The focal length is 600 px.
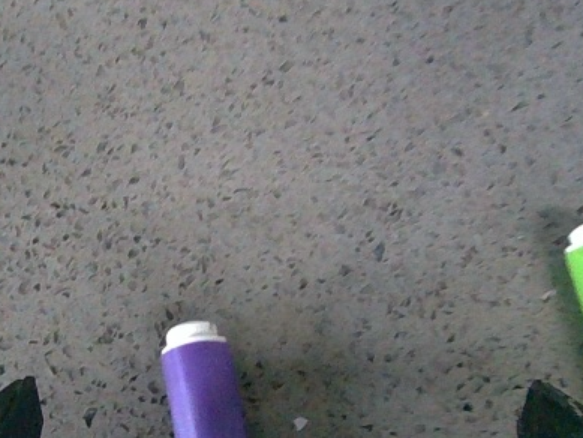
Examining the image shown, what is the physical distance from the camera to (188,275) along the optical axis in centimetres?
14.6

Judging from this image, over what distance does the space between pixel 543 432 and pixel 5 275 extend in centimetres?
12.4

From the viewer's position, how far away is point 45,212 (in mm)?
152

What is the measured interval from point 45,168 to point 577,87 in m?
0.143

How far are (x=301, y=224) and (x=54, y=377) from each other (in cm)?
7.1

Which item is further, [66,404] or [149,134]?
[149,134]

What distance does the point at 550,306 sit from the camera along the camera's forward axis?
14.5 centimetres

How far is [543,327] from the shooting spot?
143 mm

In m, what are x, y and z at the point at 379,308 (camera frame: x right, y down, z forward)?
(0.021, 0.021, 0.144)

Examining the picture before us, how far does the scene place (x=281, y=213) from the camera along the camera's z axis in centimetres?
15.4

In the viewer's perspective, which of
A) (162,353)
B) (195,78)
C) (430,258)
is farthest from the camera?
(195,78)

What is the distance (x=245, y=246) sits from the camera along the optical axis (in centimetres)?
15.0

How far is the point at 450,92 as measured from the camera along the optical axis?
169mm

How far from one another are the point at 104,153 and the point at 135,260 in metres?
0.033

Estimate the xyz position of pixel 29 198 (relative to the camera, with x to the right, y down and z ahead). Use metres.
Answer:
(-0.070, -0.006, 0.154)

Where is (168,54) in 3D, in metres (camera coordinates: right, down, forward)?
(-0.036, -0.047, 0.174)

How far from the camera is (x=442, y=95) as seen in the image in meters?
0.169

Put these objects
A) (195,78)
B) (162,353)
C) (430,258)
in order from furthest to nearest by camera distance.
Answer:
(195,78), (430,258), (162,353)

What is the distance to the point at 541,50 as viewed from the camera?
17.5 cm

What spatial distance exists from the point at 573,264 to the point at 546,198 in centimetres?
2.0

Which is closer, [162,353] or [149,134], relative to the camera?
[162,353]

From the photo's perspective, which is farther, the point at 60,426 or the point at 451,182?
the point at 451,182

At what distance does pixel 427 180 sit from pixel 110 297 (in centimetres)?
8.5
